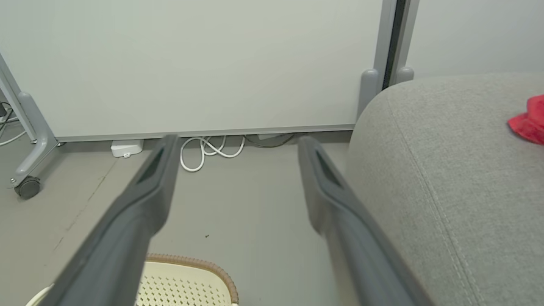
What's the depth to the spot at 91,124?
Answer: 83.5 centimeters
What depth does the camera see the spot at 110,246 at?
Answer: 6.6 centimeters
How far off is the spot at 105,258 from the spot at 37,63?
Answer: 90.7 centimeters
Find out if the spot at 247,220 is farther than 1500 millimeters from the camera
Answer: no
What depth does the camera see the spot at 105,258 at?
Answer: 6.4 centimeters
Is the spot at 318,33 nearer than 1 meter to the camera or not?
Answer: yes
